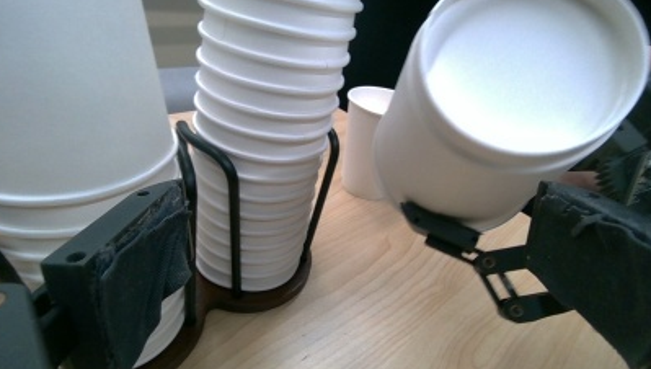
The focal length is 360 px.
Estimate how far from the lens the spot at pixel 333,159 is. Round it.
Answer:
0.25 m
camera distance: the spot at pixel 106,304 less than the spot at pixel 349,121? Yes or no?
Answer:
Yes
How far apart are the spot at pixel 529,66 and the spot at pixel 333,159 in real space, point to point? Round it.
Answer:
0.15 m
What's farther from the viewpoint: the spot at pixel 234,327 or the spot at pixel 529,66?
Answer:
The spot at pixel 234,327
